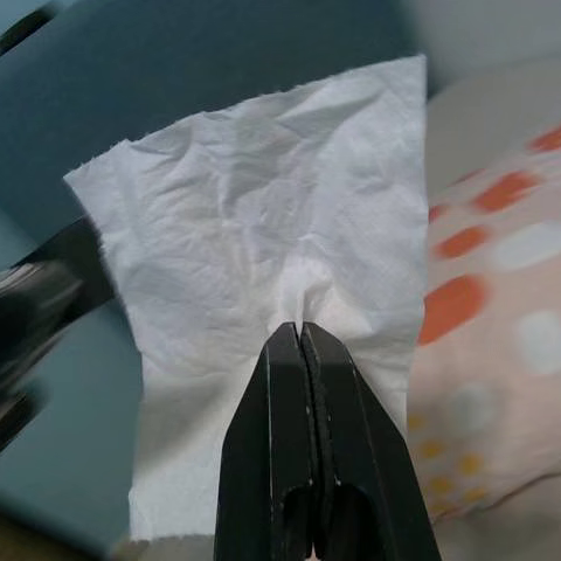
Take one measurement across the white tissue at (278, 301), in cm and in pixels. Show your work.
Real size ≈ 7.9 cm
Opposite edges: (132, 329), (425, 274)
Apparent size = √((425 − 132)² + (329 − 274)²) = 298 px
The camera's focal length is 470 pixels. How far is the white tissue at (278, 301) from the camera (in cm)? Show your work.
Distance from the camera = focal length × real size ÷ apparent size = 470 × 7.9 ÷ 298 = 12.5 cm
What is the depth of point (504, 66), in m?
0.93
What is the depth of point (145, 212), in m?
0.12
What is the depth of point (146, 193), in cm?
12.4
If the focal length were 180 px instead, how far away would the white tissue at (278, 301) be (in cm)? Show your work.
Distance from the camera = focal length × real size ÷ apparent size = 180 × 7.9 ÷ 298 = 4.8 cm
